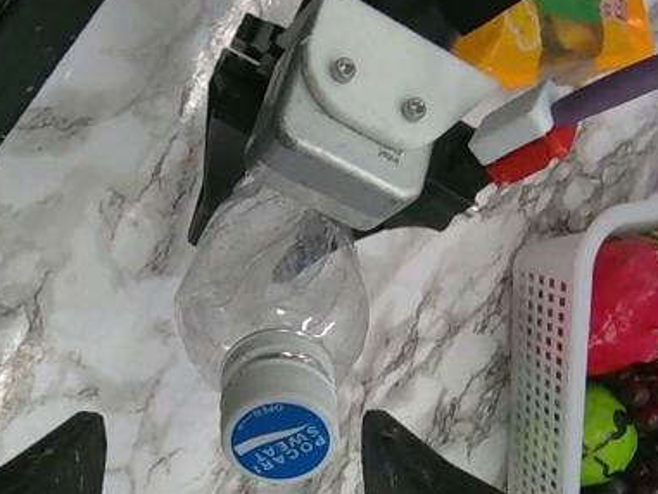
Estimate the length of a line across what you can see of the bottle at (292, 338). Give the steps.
Physical size ≈ 5.9 cm
Edges: (177, 309), (356, 355)
Size in pixels = √((356 − 177)² + (355 − 309)²) = 185 px
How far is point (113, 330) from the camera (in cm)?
42.3
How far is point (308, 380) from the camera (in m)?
0.16
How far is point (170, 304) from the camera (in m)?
0.43
